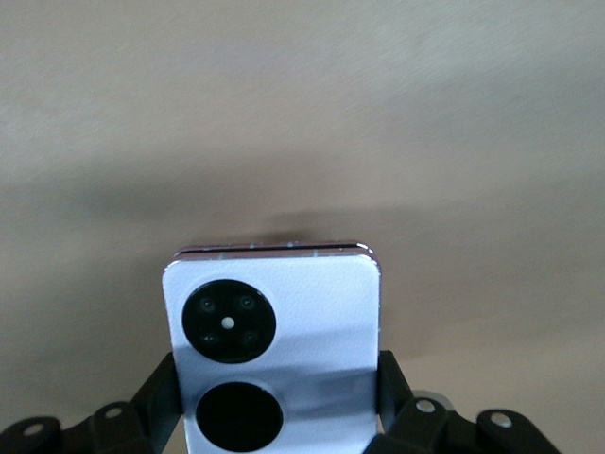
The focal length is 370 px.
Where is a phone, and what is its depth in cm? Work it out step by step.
Location: (274, 323)
Opposite edges: (173, 347), (378, 347)
Span in pixels = 378 − 173 = 205 px
Physical span ≈ 7.0 cm
Depth = focal length × physical span / span in pixels = 370 × 7.0 / 205 = 12.6 cm
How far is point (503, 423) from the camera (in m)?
0.096
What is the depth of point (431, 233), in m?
0.181
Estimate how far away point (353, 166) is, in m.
0.171
